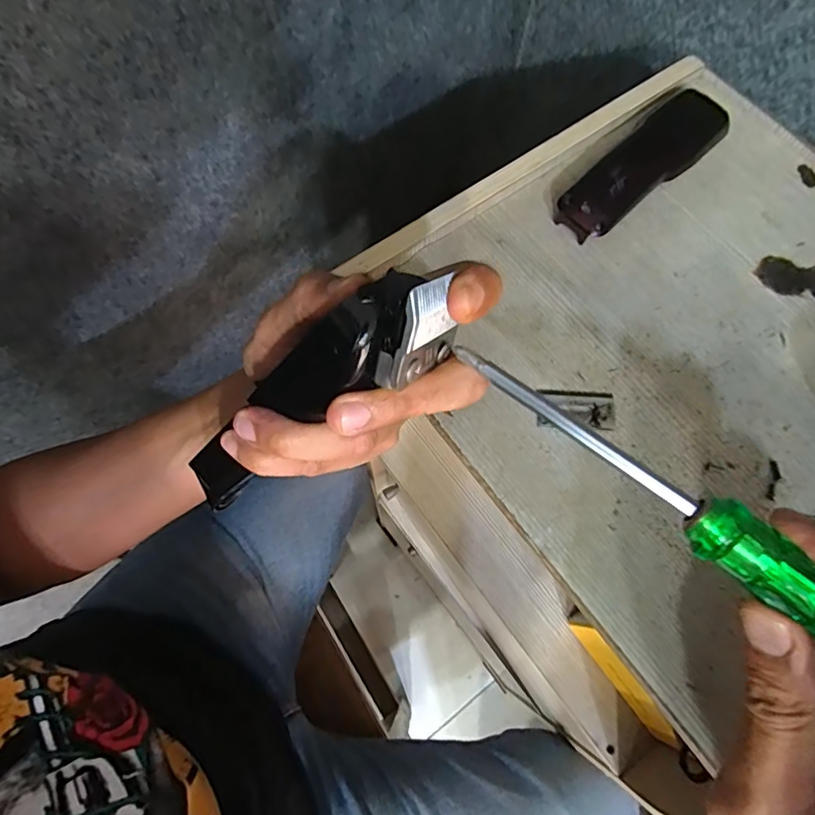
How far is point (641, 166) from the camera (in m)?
0.322
